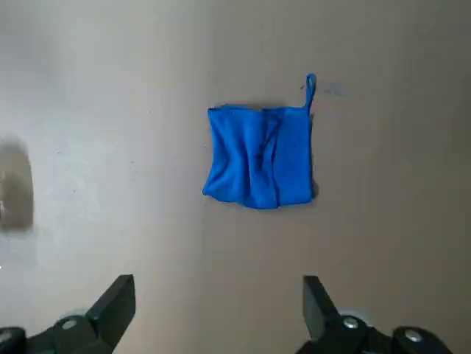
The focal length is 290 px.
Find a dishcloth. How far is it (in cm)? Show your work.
Pixel: (259, 156)
Edges: (212, 140), (310, 141)
Span in the image = √((310 − 212)² + (141 − 140)²) = 98 px
Real span ≈ 14.3 cm
Depth = focal length × real span / span in the image = 290 × 14.3 / 98 = 42.3 cm
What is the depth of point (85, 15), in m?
0.39
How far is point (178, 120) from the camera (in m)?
0.42
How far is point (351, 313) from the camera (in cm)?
48.2
